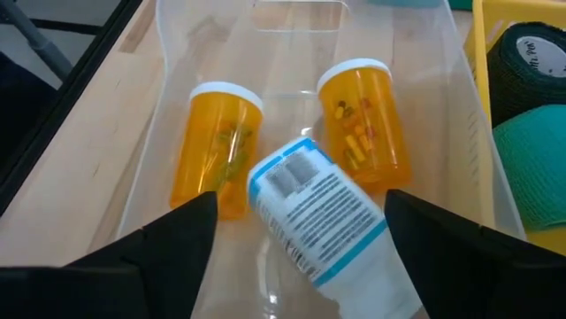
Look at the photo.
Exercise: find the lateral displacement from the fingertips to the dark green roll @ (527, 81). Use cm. 11.5 right
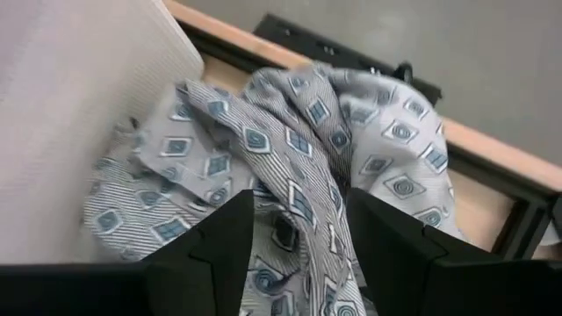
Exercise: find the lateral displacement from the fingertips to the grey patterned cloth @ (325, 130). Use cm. 2.6 right
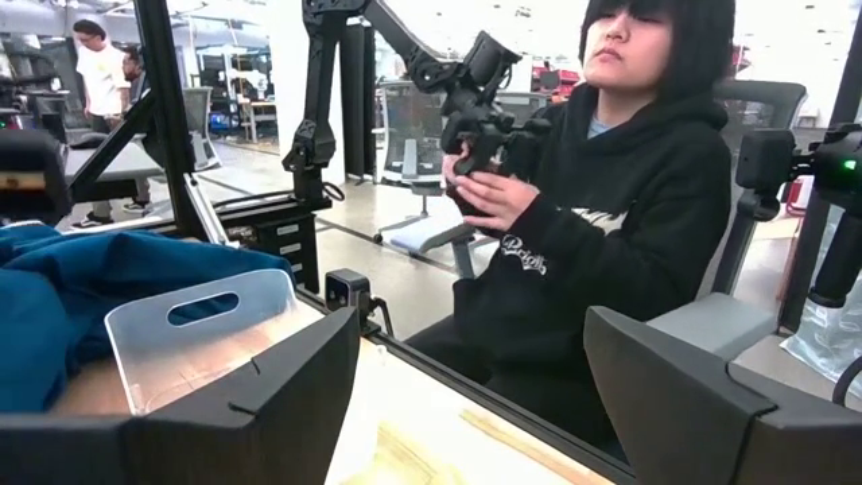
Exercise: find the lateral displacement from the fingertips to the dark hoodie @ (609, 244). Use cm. 19.4 right
